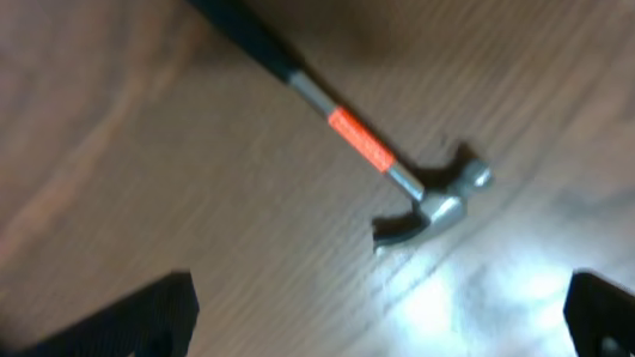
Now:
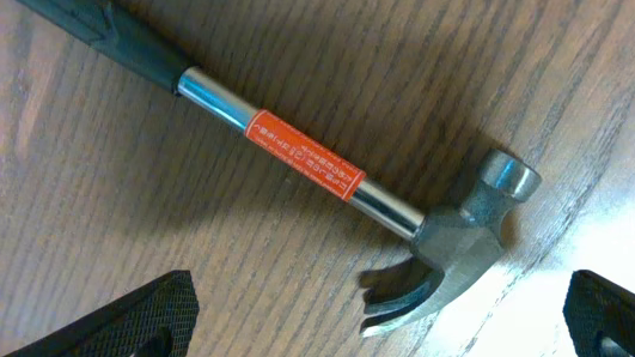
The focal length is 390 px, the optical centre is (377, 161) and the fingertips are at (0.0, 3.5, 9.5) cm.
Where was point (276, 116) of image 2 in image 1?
[348, 111]
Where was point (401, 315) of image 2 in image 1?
[397, 244]
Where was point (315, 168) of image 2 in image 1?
[367, 149]
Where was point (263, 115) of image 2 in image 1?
[340, 110]
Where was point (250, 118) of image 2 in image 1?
[332, 109]
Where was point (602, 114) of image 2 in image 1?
[535, 147]
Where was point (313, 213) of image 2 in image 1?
[356, 174]
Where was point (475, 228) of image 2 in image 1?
[454, 200]
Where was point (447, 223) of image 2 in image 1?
[437, 195]
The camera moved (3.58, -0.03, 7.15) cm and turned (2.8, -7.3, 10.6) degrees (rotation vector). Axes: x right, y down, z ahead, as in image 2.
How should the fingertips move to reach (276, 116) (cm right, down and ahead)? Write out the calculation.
Match in image 1: (348, 111)
Lens distortion: small
With the camera's turn undone = (348, 111) rotated by (-2.8, 7.3, -10.6) degrees = (391, 132)
Parallax in x = 391 − 276 = 115 px
Pixels from centre = 391 − 377 = 14 px
Depth = (focal length × move right − pixels from centre × move ahead) / parallax = (390 × 3.58 − 14 × 7.15) / 115 = (1396.2 − 100.1) / 115 = 1296.1 / 115 = 11.3 cm
Right of the camera = (x − centre x) × depth / focal length = (276 − 377) × 11.3 / 390 = -2.9 cm
Down from the camera = (y − centre y) × depth / focal length = (116 − 161) × 11.3 / 390 = -1.3 cm
From the fingertips = (right, down, depth) − fingertips = (-2.9, -1.3, 11.3) − (0.0, 3.5, 9.5) = (-2.9, -4.8, 1.8) cm
If I closed now, would that point be between the fingertips? no
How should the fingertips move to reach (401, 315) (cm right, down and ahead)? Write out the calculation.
Match in image 1: (397, 244)
Lens distortion: small
With the camera's turn undone = (397, 244) rotated by (-2.8, 7.3, -10.6) degrees = (465, 256)
Parallax in x = 465 − 401 = 64 px
Pixels from centre = 465 − 377 = 88 px
Depth = (focal length × move right − pixels from centre × move ahead) / parallax = (390 × 3.58 − 88 × 7.15) / 64 = (1396.2 − 629.2) / 64 = 767 / 64 = 12.0 cm
Right of the camera = (x − centre x) × depth / focal length = (401 − 377) × 12.0 / 390 = 0.7 cm
Down from the camera = (y − centre y) × depth / focal length = (315 − 161) × 12.0 / 390 = 4.7 cm
From the fingertips = (right, down, depth) − fingertips = (0.7, 4.7, 12.0) − (0.0, 3.5, 9.5) = (0.7, 1.2, 2.5) cm
If I closed now, would that point be between the fingertips? no
